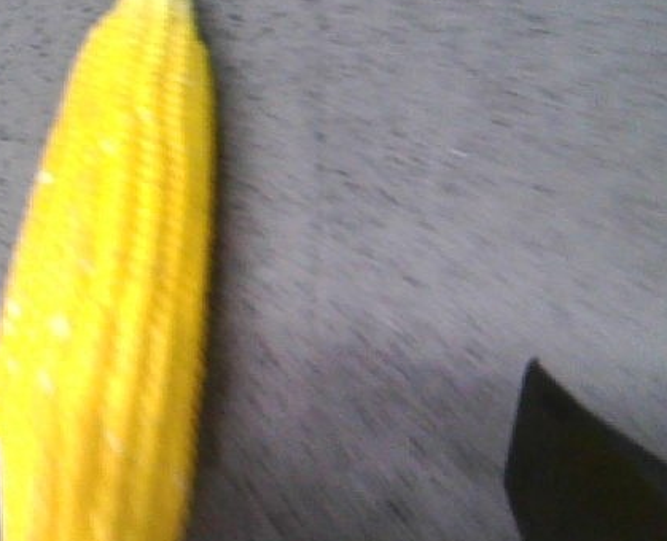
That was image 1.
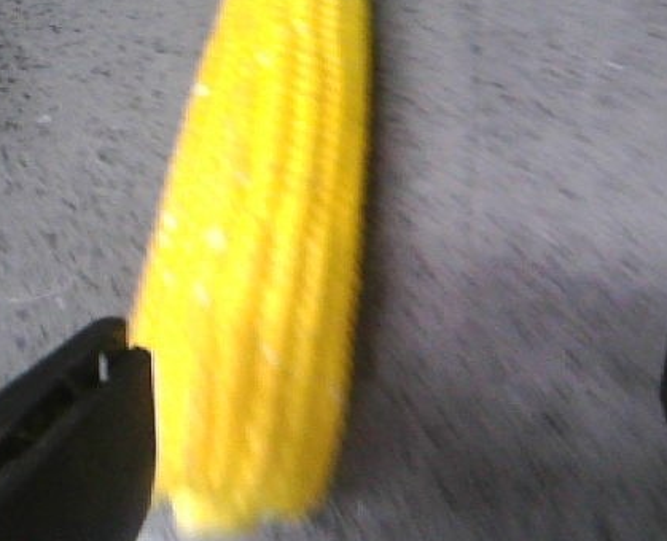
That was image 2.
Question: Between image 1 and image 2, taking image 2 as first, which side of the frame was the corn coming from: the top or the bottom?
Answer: the top

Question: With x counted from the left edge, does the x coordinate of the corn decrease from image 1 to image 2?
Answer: no

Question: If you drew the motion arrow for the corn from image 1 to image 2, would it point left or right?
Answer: right

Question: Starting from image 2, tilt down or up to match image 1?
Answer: up

